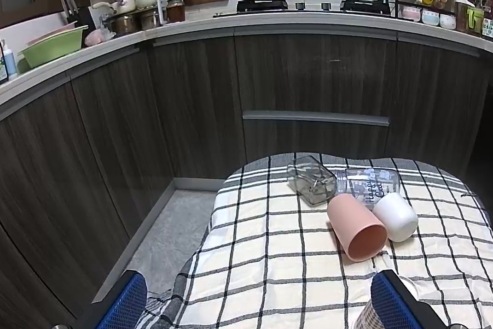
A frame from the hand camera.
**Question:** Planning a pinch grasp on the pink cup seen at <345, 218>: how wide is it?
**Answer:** 66mm

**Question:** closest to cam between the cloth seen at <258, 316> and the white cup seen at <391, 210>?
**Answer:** The cloth

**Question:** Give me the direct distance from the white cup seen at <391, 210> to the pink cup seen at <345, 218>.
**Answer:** 88mm

